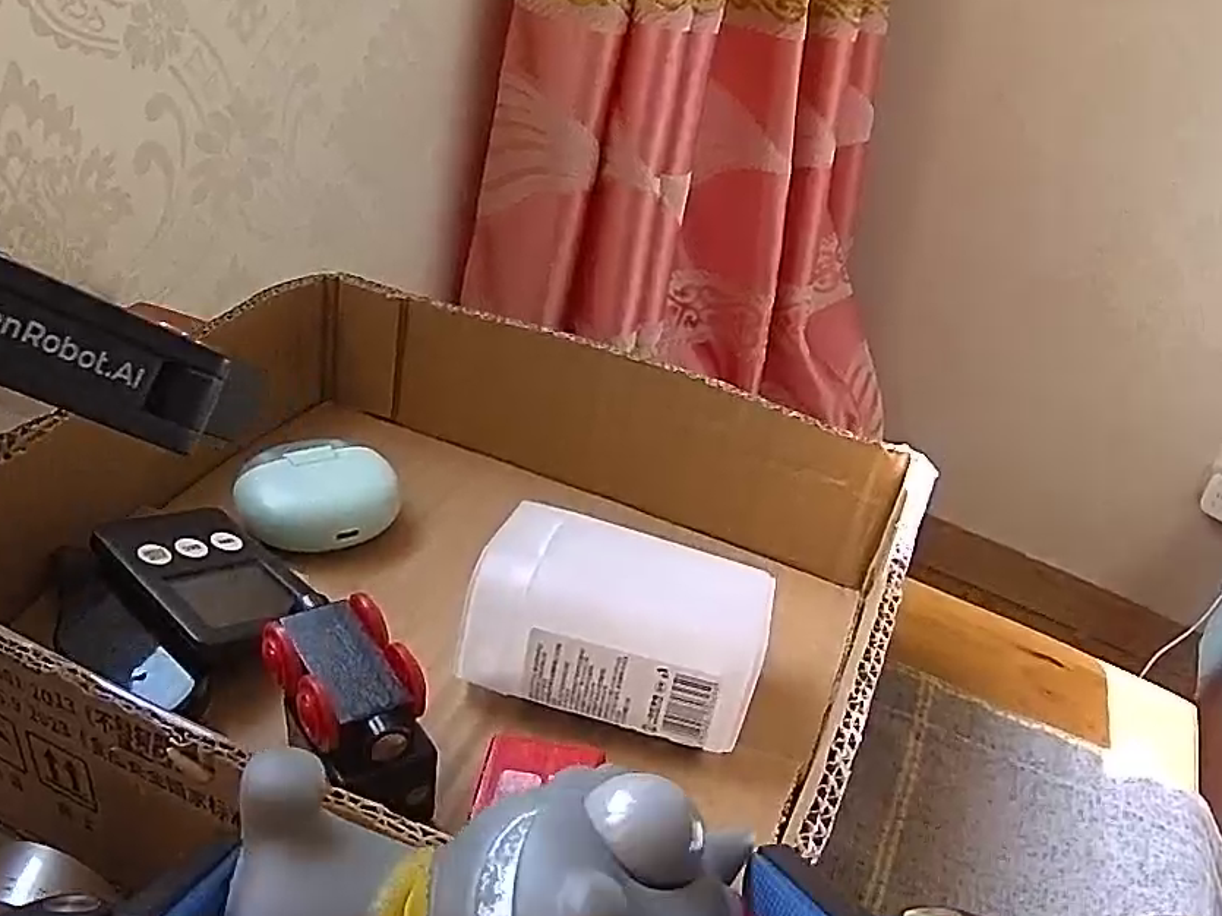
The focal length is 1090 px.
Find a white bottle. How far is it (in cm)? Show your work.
Location: (603, 621)
Opposite edges: (471, 583), (761, 666)
Size in pixels = √((761 − 471)² + (666 − 583)²) = 302 px
Physical size ≈ 8.2 cm
Depth = focal length × physical size ÷ size in pixels = 1090 × 8.2 ÷ 302 = 29.6 cm
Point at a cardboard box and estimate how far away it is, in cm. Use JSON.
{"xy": [482, 408], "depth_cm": 43.5}
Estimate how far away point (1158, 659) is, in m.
1.279
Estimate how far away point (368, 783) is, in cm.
25.6
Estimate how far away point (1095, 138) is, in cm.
108.0
